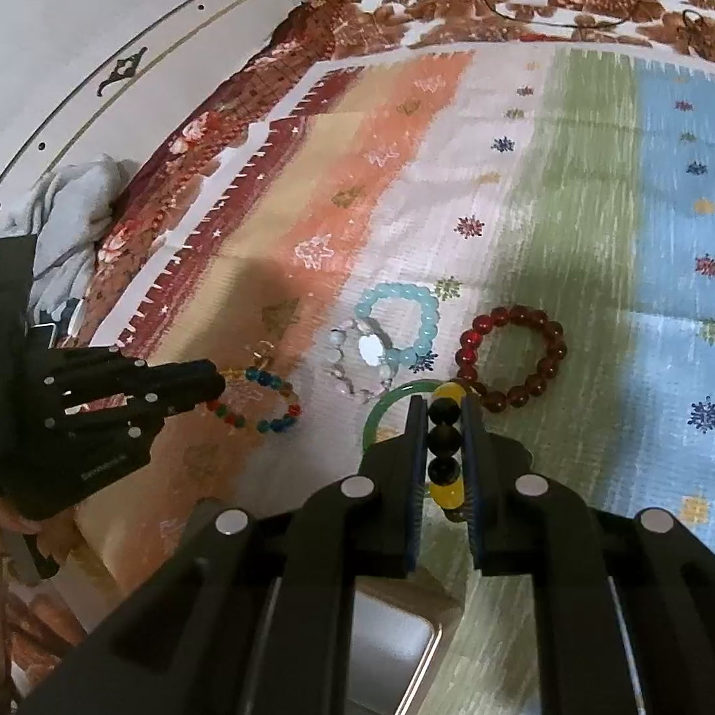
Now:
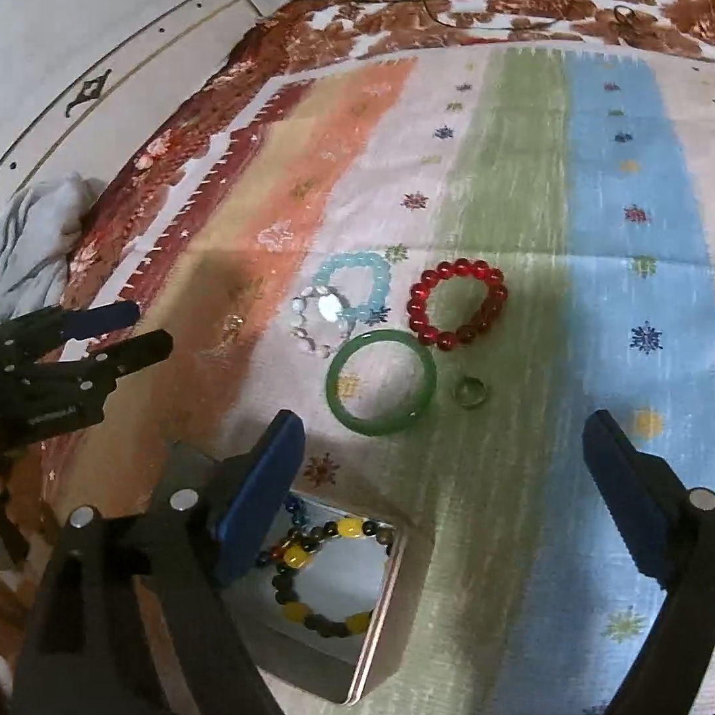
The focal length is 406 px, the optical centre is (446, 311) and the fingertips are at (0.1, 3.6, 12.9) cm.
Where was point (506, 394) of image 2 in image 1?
[554, 469]
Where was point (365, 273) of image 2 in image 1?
[411, 308]
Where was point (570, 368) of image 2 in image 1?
[625, 444]
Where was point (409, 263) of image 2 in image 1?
[461, 302]
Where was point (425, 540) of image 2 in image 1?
[455, 609]
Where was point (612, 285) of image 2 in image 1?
[678, 352]
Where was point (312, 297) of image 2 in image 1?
[352, 330]
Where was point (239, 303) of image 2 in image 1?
[272, 326]
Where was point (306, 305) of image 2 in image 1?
[345, 339]
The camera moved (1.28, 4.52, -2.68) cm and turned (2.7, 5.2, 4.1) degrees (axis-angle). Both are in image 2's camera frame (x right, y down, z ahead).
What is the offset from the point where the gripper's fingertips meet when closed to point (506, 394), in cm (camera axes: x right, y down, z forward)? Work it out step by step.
In image 1: (554, 469)
Lens distortion: too large to triangulate
Estimated depth ~ 24.2 cm
Right of the camera = (x - centre x) * depth / focal length = (506 - 446) * 24.2 / 406 = 3.6 cm
Down from the camera = (y - centre y) * depth / focal length = (394 - 311) * 24.2 / 406 = 4.9 cm
Offset = (right, down, depth) - fingertips = (3.6, 4.9, 24.2) - (0.1, 3.6, 12.9) = (3.5, 1.3, 11.3) cm
Between the fingers? no
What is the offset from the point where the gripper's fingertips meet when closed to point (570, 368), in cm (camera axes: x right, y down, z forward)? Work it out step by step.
In image 1: (625, 444)
Lens distortion: too large to triangulate
Estimated depth ~ 24.2 cm
Right of the camera ~ 7.7 cm
Down from the camera ~ 3.5 cm
Offset = (right, down, depth) - fingertips = (7.7, 3.5, 24.2) - (0.1, 3.6, 12.9) = (7.6, -0.1, 11.3) cm
Between the fingers? no
